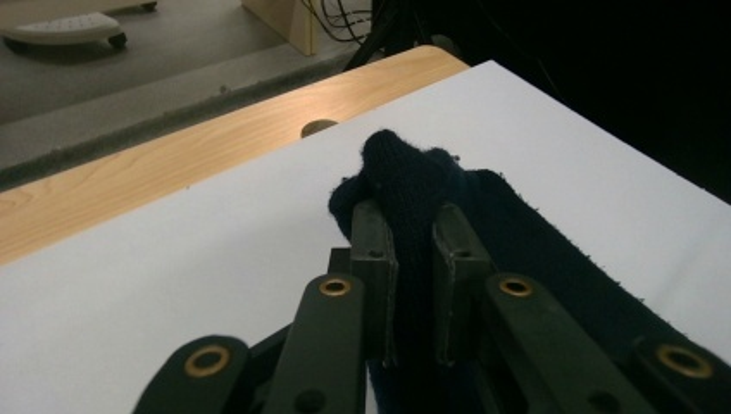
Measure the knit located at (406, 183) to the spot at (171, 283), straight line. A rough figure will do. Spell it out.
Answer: twenty-two centimetres
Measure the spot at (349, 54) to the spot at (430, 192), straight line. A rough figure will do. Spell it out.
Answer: one hundred sixty-eight centimetres
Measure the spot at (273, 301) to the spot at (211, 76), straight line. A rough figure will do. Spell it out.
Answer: one hundred forty-three centimetres
